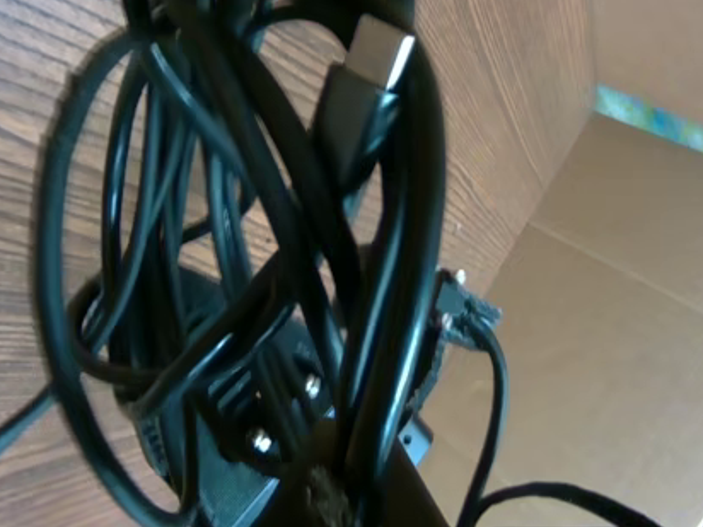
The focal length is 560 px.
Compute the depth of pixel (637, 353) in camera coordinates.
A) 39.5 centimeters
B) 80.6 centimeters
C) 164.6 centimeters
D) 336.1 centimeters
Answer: B
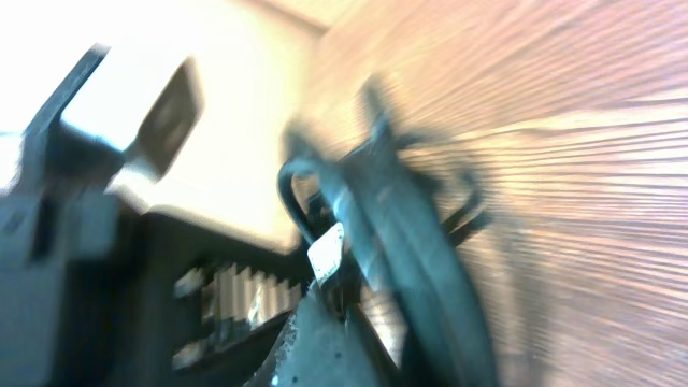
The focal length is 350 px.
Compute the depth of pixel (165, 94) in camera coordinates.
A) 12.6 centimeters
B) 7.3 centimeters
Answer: A
